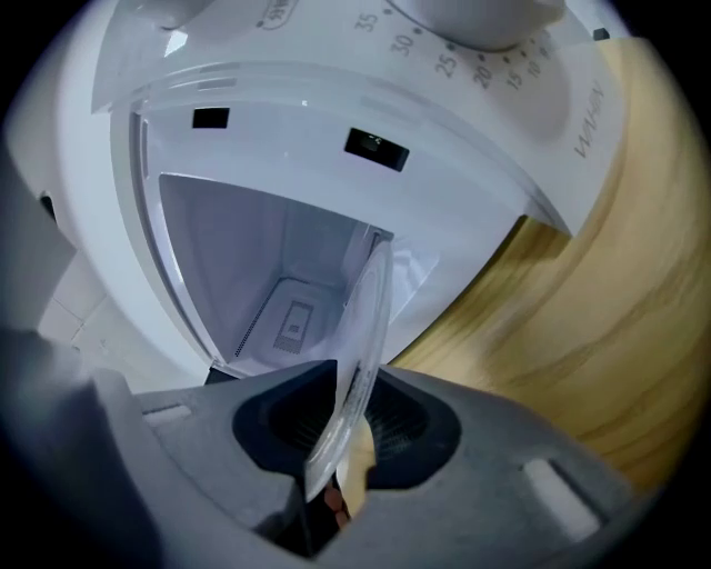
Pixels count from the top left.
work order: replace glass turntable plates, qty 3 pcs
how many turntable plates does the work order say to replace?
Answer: 3 pcs
How far would I have to move to get from the microwave @ x=334, y=146 to the spot at x=301, y=326 in a straight line? (Unit: inches) Return JSON.
Answer: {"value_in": 14.5}
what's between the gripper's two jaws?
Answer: a clear, thin plate seen edge-on
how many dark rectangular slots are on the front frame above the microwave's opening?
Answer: two
What's the depth of the spot at x=221, y=358 in this frame? (Unit: inches) Return JSON.
Answer: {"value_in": 8.1}
distance from camera to the microwave @ x=334, y=146? (Unit: inches) Return JSON.
Answer: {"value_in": 2.2}
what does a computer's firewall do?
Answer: filters network traffic to block unwanted connections
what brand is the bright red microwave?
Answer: it's white, not red
